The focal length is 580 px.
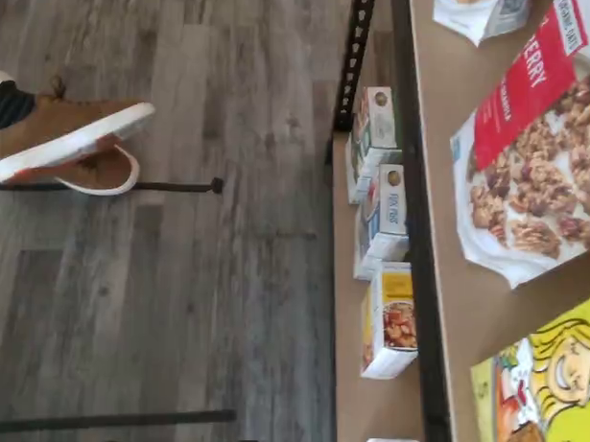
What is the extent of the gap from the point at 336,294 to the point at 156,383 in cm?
35.8

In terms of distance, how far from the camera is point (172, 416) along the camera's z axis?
101.5 centimetres

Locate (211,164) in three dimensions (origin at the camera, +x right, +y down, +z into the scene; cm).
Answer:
(-18.1, -12.3, 125.8)

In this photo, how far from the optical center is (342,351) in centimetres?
100.3

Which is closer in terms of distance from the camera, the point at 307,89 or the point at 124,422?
the point at 124,422

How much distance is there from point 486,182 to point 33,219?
1061 mm

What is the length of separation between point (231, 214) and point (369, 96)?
391 mm

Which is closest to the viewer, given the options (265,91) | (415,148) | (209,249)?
(415,148)

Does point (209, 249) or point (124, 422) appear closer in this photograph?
point (124, 422)

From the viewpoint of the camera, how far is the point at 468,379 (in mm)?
340

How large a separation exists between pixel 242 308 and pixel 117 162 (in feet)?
1.288

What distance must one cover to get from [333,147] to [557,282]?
33.51 inches

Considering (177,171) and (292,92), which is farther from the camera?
(292,92)

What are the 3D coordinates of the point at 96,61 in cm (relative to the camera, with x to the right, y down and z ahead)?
(-46.8, -37.5, 138.8)

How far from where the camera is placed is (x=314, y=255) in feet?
3.814

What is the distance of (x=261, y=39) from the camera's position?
1.434 meters

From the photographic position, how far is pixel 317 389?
1041 millimetres

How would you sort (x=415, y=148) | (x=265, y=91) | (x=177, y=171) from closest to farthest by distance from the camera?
(x=415, y=148), (x=177, y=171), (x=265, y=91)

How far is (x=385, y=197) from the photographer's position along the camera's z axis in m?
0.904

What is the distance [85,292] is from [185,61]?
603 mm

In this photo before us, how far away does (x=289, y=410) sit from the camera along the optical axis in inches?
40.26

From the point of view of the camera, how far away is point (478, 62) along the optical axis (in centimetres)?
45.0

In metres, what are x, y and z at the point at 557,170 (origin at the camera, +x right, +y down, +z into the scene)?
(0.131, -0.025, 0.289)
